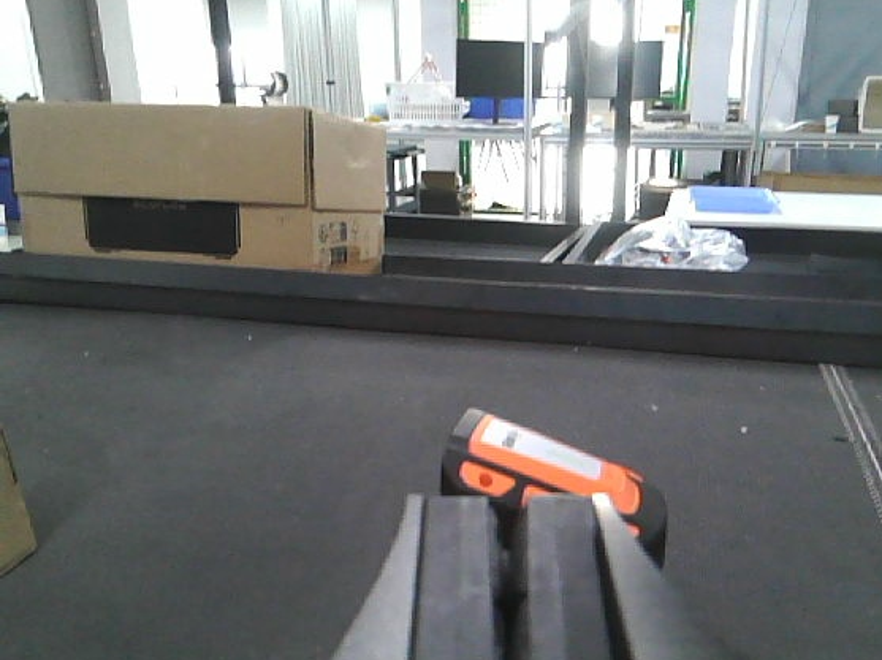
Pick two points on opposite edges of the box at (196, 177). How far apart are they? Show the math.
Real span ≈ 21.8 cm
Opposite edges: (194, 261), (199, 106)
Span in the image = √((199 - 194)² + (261 - 106)²) = 155 px
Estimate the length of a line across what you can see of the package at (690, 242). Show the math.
Real span ≈ 27.7 cm
Opposite edges: (616, 239), (742, 245)
Span in the image = √((742 - 616)² + (245 - 239)²) = 126 px
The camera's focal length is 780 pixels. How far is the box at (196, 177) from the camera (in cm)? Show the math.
Distance from the camera = focal length × real span / span in the image = 780 × 21.8 / 155 = 109.7 cm
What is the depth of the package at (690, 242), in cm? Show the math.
Distance from the camera = focal length × real span / span in the image = 780 × 27.7 / 126 = 171.5 cm
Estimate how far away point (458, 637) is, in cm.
8.9
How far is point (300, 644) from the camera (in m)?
0.495
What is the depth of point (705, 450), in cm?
73.6
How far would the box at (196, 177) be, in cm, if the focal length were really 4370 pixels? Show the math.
Distance from the camera = focal length × real span / span in the image = 4370 × 21.8 / 155 = 614.6 cm
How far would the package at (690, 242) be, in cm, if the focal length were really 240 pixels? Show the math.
Distance from the camera = focal length × real span / span in the image = 240 × 27.7 / 126 = 52.8 cm
